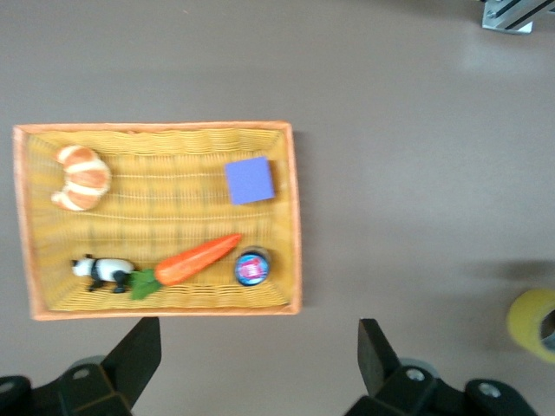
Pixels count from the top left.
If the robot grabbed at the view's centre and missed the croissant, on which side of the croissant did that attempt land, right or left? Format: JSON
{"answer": "right"}
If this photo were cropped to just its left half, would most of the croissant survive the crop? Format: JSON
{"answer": "yes"}
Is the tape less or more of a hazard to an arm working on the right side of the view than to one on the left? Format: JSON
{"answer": "more"}
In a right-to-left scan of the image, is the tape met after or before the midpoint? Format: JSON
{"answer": "before"}
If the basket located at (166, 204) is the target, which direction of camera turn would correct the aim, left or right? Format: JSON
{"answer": "left"}
